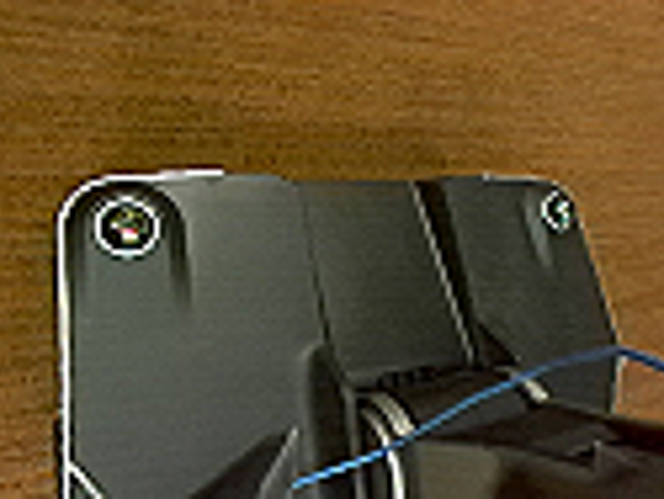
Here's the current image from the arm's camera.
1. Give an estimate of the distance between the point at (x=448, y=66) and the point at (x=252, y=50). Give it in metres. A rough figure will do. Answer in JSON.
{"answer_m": 0.38}
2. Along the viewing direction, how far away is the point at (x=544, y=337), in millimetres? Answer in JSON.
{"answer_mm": 592}
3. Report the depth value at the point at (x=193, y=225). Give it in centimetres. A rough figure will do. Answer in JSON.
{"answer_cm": 48}
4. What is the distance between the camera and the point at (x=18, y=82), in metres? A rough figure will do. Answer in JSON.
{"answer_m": 0.73}
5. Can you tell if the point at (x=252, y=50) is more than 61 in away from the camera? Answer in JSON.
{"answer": false}
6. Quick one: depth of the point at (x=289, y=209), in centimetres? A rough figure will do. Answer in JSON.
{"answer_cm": 52}
